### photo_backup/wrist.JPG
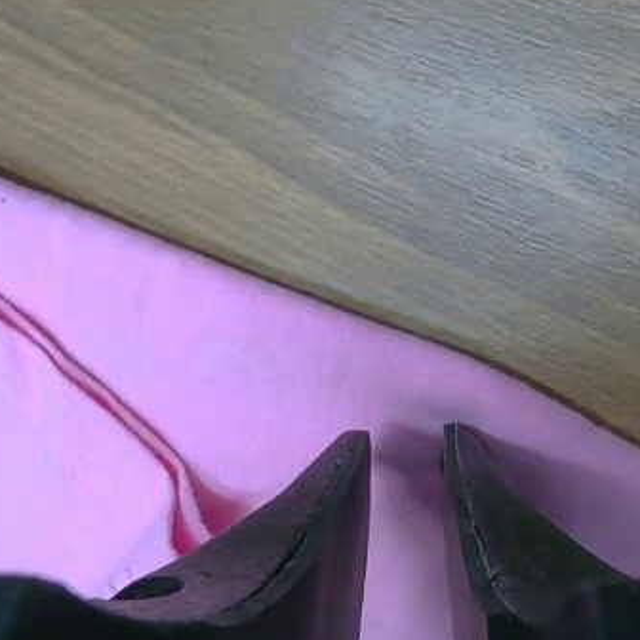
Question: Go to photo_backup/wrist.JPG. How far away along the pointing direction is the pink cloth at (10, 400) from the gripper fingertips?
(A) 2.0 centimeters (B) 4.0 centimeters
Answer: (B)

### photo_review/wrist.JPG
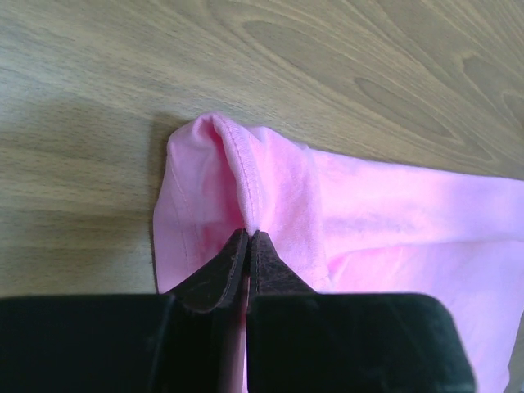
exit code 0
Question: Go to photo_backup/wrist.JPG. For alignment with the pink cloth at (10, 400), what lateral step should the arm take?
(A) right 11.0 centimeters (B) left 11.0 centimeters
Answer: (B)

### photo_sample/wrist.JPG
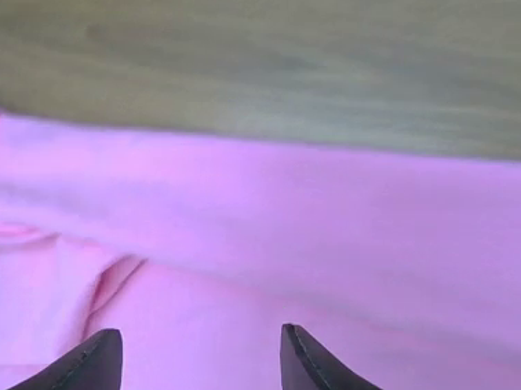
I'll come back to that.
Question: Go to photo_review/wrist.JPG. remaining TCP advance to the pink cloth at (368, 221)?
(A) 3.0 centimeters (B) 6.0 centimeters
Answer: (B)

